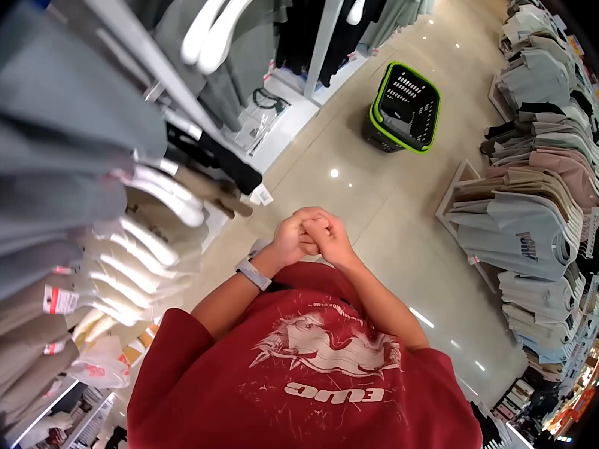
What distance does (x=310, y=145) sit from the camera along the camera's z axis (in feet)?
4.58

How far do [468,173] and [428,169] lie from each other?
40.9 centimetres

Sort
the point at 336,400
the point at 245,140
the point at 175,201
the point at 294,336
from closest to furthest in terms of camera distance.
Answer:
the point at 336,400 < the point at 294,336 < the point at 175,201 < the point at 245,140

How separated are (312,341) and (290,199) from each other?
3.858 ft

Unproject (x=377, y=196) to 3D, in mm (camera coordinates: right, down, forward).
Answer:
(511, -182, 1444)

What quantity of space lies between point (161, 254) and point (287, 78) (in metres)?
1.30

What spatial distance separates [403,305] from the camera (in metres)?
0.38

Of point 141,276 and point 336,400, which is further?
point 141,276

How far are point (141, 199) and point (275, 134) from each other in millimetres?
858

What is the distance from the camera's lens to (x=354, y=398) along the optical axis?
0.19 m

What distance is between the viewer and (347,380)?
0.729 feet

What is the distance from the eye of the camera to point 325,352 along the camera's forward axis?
0.868 ft

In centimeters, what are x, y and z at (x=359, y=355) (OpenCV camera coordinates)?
(8.8, 18.5, 27.9)

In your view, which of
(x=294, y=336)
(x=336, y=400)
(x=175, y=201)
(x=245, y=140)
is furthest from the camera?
(x=245, y=140)

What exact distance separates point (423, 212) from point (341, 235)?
4.625 ft

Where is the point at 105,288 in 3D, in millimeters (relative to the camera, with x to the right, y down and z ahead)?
(-591, 194, 494)

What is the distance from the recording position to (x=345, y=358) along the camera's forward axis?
26.2 centimetres

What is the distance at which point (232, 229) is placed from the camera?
4.528ft

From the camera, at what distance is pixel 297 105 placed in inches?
51.99

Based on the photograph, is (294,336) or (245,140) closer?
(294,336)

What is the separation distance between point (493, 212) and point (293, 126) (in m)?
1.21

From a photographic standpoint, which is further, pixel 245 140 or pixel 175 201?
pixel 245 140

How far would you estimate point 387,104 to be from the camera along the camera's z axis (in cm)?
129.1
